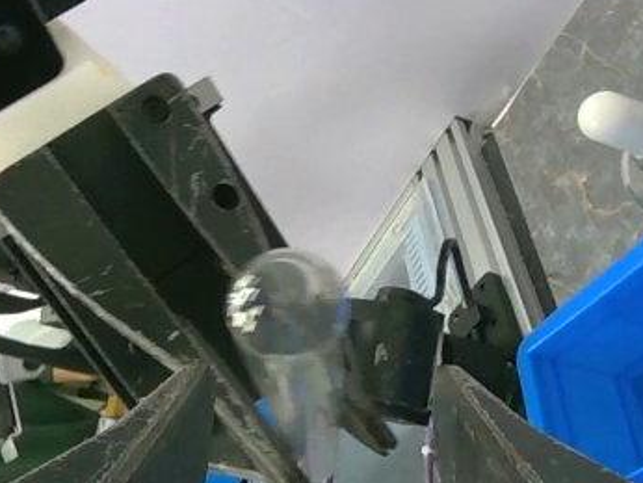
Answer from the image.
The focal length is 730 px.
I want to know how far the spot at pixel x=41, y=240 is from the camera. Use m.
Around 0.195 m.

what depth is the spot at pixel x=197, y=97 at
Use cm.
Around 22.3 cm.

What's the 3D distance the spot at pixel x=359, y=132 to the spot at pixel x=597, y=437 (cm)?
Around 45.0 cm.

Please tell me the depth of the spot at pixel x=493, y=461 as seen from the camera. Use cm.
Around 8.9 cm.

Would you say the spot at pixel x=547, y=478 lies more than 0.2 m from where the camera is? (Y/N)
N.

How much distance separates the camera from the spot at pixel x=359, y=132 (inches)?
Around 30.2 in.

